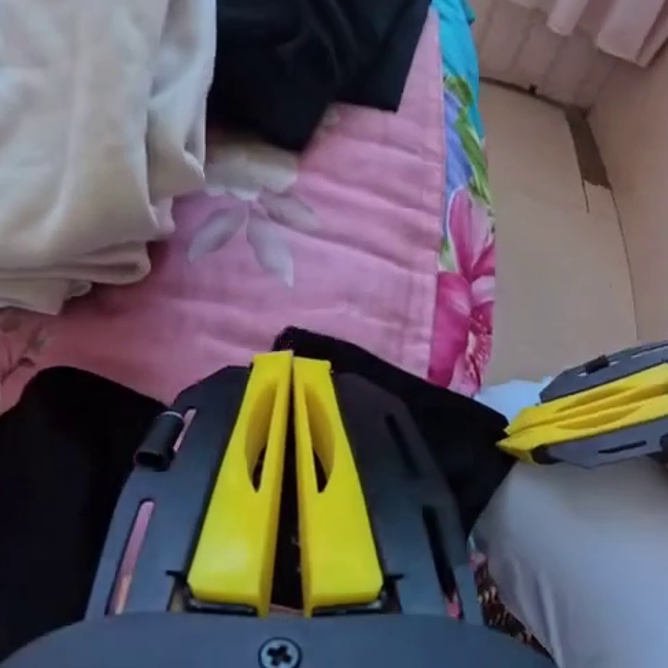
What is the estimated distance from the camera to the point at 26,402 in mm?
246

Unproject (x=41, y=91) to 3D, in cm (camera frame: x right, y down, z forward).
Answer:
(-17.9, -15.8, 17.1)

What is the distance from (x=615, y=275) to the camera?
3.934ft

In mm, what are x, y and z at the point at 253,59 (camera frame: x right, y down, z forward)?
(-71, -264, 313)

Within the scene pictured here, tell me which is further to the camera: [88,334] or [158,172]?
[88,334]

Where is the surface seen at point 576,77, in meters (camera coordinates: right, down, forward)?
(1.096, -1.130, 1.314)

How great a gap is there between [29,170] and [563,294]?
1.354 meters

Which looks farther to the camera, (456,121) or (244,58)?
(456,121)

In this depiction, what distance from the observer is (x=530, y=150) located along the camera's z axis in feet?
4.397

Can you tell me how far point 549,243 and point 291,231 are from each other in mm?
1192

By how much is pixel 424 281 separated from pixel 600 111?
71.56 inches

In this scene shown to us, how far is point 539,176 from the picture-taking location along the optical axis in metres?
1.302

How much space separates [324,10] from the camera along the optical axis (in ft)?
1.018

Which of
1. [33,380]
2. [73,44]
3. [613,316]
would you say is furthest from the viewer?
[613,316]

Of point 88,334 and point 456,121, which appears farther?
point 456,121

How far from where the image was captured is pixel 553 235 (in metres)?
1.224

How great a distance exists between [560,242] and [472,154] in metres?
1.017

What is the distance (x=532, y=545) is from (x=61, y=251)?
1.355ft

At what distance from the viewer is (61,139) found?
0.179 meters

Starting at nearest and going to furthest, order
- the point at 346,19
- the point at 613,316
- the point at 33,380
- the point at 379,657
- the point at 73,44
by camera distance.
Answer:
the point at 379,657 < the point at 73,44 < the point at 33,380 < the point at 346,19 < the point at 613,316

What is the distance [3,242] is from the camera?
177 millimetres

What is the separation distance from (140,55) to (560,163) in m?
1.634

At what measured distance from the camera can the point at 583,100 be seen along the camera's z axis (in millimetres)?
1418
